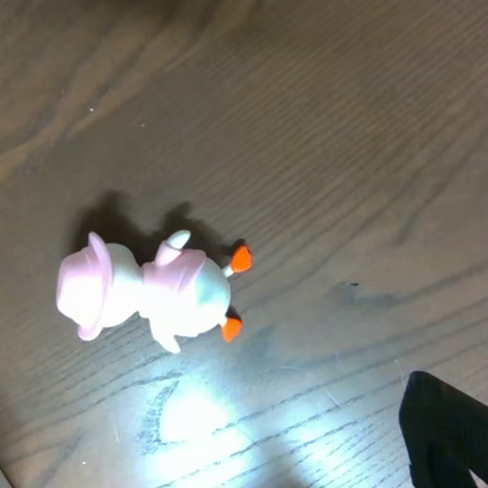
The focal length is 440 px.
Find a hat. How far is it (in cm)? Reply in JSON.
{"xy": [87, 266], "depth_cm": 25.5}
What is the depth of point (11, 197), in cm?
30.0
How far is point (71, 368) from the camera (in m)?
0.314
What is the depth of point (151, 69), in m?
0.287
